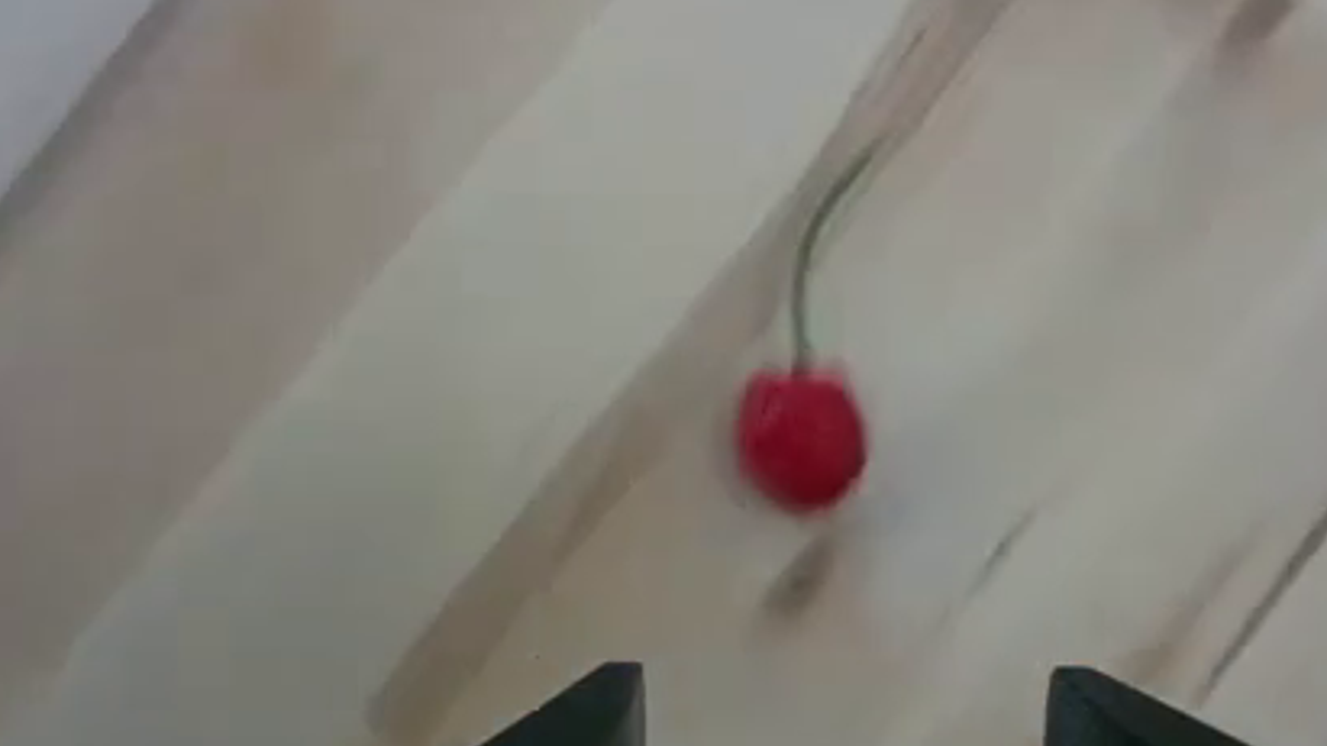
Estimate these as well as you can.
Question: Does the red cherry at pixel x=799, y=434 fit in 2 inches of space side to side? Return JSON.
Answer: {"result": true}

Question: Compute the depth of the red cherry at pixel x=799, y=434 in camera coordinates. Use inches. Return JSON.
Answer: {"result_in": 7.3}

